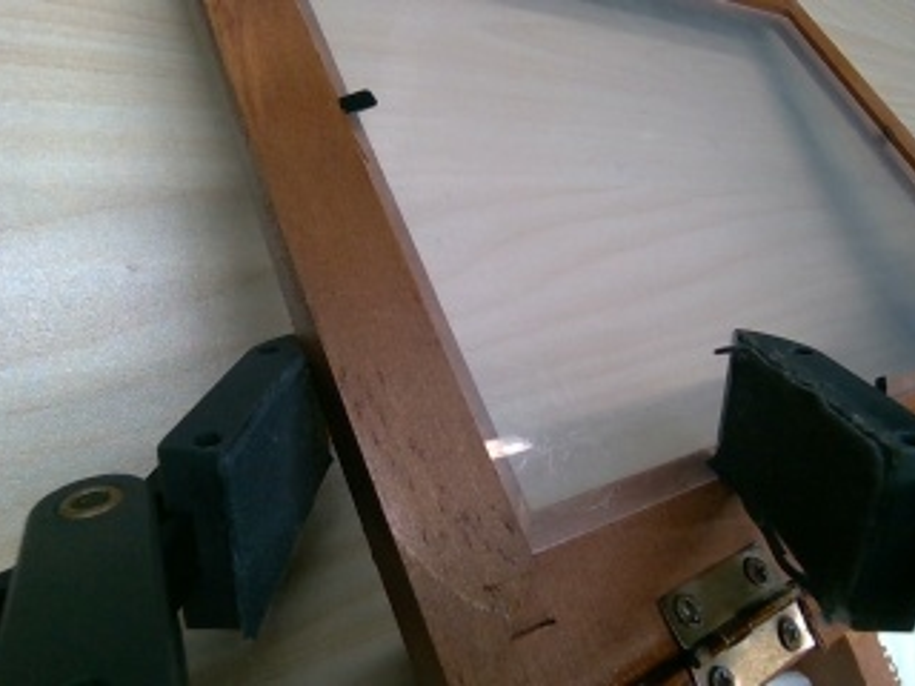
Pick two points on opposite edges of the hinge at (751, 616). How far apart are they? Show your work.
Real size ≈ 1.6 cm
Opposite edges: (687, 654), (798, 590)
Size in the image = √((798 - 687)² + (654 - 590)²) = 128 px
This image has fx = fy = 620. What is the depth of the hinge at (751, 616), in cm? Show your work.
Distance = focal length × real size / size in the image = 620 × 1.6 / 128 = 7.8 cm
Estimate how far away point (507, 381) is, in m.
0.14
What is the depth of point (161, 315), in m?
0.11
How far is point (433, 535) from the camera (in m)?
0.07
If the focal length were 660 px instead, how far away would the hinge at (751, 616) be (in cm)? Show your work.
Distance = focal length × real size / size in the image = 660 × 1.6 / 128 = 8.2 cm
